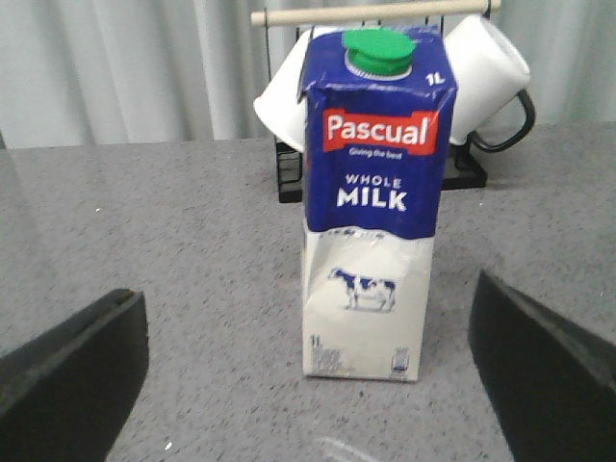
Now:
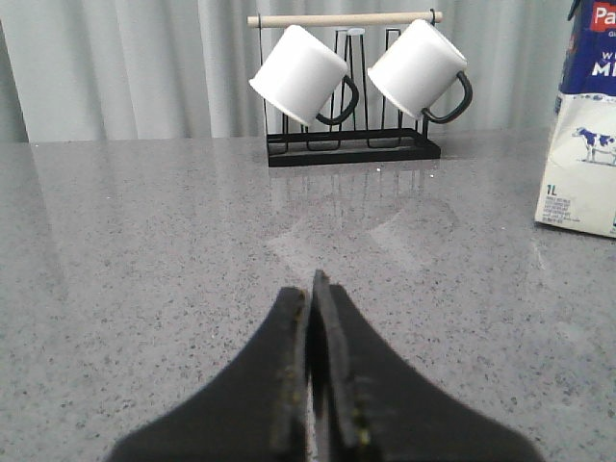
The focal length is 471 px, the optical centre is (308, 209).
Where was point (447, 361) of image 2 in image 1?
out of view
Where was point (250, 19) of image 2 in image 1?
[255, 16]
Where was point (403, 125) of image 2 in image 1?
hidden
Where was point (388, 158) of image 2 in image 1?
hidden
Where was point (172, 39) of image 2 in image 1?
[161, 26]
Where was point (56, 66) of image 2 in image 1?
[27, 63]
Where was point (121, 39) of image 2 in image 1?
[100, 30]
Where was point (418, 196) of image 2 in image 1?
[465, 265]
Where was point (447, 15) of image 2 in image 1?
out of view
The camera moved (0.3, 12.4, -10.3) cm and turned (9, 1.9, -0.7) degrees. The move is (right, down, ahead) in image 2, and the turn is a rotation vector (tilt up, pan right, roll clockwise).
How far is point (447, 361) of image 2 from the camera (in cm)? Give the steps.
Same point in image 1: out of view, so can't triangulate
Estimated depth ≈ 25.5 cm
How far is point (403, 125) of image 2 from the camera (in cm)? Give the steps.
Same point in image 1: hidden, so can't triangulate
Estimated depth ≈ 77.8 cm
